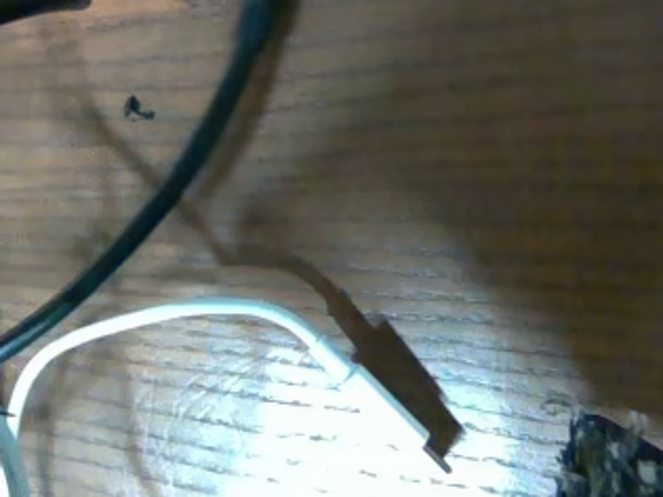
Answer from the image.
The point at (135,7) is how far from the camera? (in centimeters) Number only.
13.4

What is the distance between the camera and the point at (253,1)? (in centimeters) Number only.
12.5

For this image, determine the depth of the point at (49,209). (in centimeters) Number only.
14.6

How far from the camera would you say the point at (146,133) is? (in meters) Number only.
0.136

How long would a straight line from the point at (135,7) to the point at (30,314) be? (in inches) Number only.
2.8

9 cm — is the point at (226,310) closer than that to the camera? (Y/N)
N.

